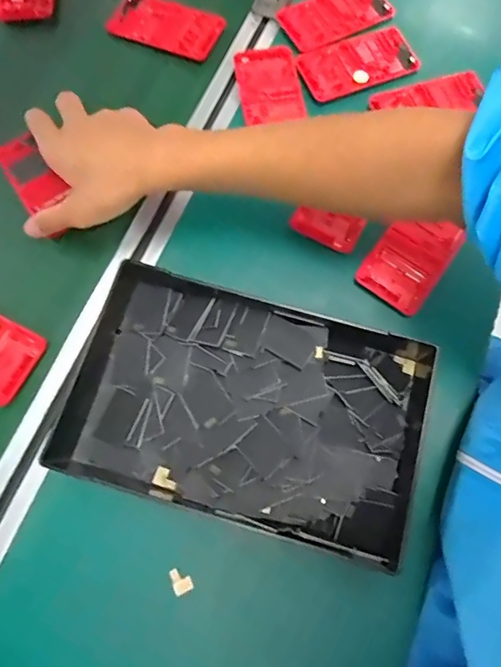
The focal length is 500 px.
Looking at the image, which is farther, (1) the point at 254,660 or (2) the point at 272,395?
(1) the point at 254,660

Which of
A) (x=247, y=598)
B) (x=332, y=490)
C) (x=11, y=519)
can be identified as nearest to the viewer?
(x=332, y=490)

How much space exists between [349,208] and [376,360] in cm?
12.8

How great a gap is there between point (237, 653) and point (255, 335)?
0.267 metres

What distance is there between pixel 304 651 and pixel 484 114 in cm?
44.7

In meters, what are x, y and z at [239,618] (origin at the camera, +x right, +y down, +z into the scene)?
(-0.008, 0.244, 0.469)

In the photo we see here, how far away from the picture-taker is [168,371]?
0.409m

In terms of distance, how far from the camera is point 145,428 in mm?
398

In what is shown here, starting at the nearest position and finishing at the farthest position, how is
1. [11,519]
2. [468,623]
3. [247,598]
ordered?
1. [468,623]
2. [11,519]
3. [247,598]

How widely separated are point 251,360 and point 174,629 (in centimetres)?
23.5

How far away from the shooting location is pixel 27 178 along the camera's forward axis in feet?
1.565

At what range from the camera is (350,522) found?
0.369 metres

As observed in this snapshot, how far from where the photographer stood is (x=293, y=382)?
1.278ft

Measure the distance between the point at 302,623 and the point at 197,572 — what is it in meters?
0.103

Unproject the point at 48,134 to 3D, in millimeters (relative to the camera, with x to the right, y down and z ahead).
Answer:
(-174, -174, 429)

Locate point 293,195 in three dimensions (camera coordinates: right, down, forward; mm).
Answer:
(32, -103, 363)

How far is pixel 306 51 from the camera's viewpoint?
1.645ft

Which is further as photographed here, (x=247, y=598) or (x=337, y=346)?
(x=247, y=598)

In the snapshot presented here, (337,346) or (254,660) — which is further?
(254,660)

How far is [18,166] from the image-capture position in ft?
1.575

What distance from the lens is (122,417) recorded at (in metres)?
0.407

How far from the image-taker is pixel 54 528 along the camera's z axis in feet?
1.479

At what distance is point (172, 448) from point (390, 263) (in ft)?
0.791
